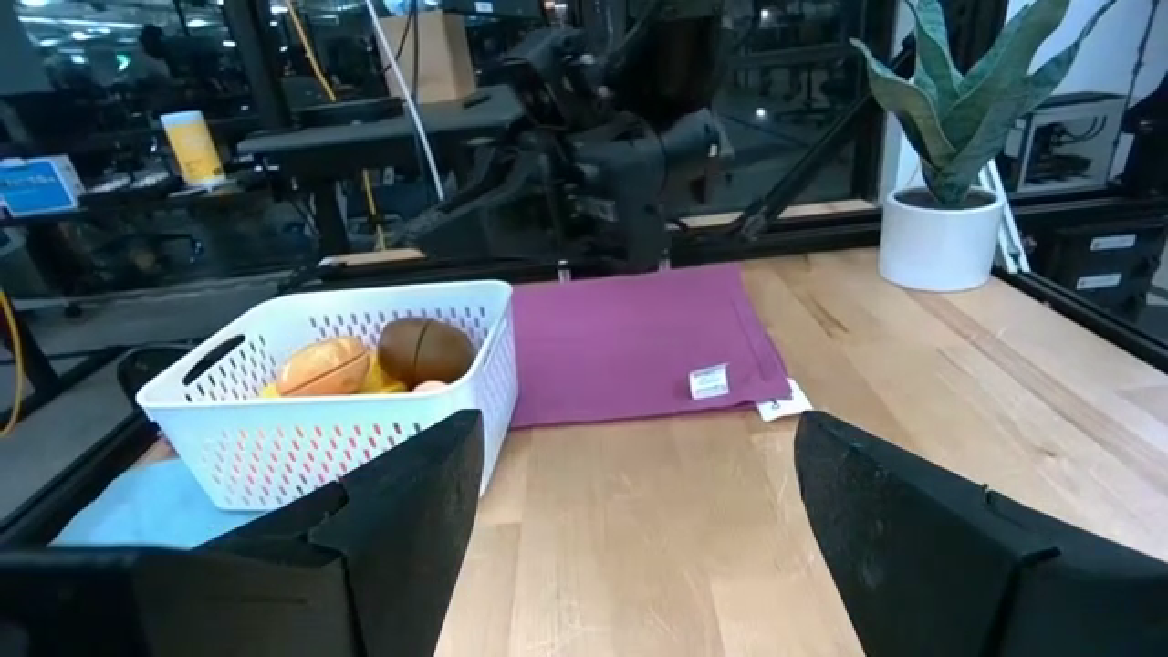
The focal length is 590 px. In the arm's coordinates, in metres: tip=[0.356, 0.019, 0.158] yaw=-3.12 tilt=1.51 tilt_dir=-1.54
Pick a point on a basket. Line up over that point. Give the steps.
Basket: at (265, 448)
Where the gripper would land: below the image
Gap right in the image ≈ -0.197 m
Gap up in the image ≈ 0.171 m
Image right, in the arm's axes = (cos(yaw), sin(yaw)) = (cos(-3.12), sin(-3.12)) = (-1.000, -0.022)
Image up, in the arm's axes = (-sin(yaw), cos(yaw)) = (0.022, -1.000)
Move = gap right × image right + gap up × image up = -0.197 × (-1.000, -0.022) + 0.171 × (0.022, -1.000) = (0.201, -0.167) m
Target = tip + move = (0.356, 0.019) + (0.201, -0.167) = (0.557, -0.148) m
Length of the move = √(0.201² + (-0.167)²) = 0.261 m
Lined up already (within 0.02 m)? 0.261 ≥ 0.02, so no
